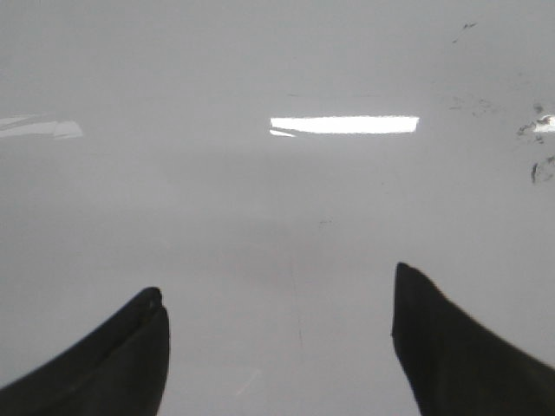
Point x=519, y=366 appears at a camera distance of 7cm.
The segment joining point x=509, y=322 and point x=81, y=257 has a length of 35cm.
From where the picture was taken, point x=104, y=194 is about 35cm away.
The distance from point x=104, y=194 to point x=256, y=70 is 16cm.
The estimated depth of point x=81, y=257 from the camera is 36cm.
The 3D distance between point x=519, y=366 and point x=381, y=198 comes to 26cm.
